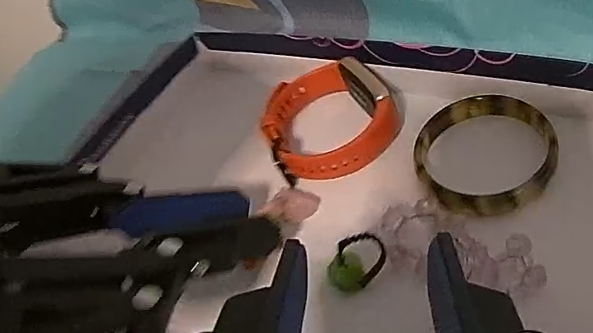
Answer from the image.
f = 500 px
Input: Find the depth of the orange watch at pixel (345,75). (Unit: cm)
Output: 25.1 centimeters
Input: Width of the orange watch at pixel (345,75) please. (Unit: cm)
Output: 6.1 centimeters
